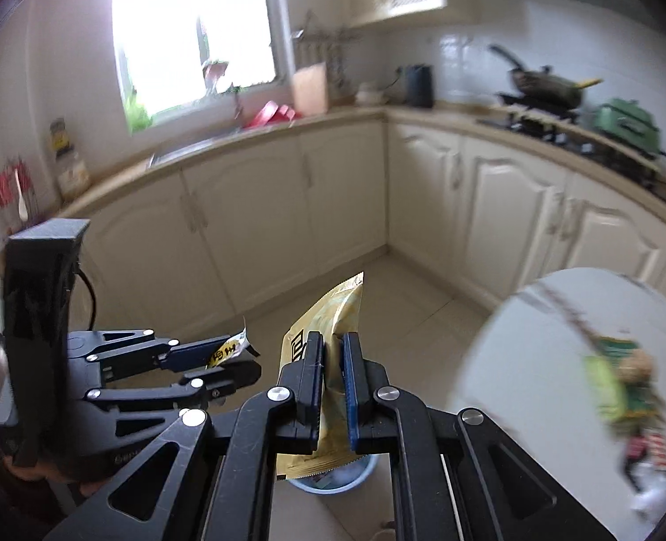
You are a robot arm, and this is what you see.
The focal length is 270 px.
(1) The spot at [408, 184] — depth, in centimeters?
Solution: The estimated depth of the spot at [408, 184] from the camera is 109.3 centimeters.
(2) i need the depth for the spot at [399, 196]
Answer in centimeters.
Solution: Measured from the camera, the spot at [399, 196] is 116.7 centimeters away.
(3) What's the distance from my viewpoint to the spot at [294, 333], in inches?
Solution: The camera sees the spot at [294, 333] at a depth of 6.0 inches.
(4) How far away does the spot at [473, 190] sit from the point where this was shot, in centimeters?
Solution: The distance between the lens and the spot at [473, 190] is 83.9 centimeters.
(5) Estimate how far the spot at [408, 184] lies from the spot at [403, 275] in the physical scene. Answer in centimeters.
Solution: Taking depth into account, the spot at [403, 275] and the spot at [408, 184] are 43.6 centimeters apart.
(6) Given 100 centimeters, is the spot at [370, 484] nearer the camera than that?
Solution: yep
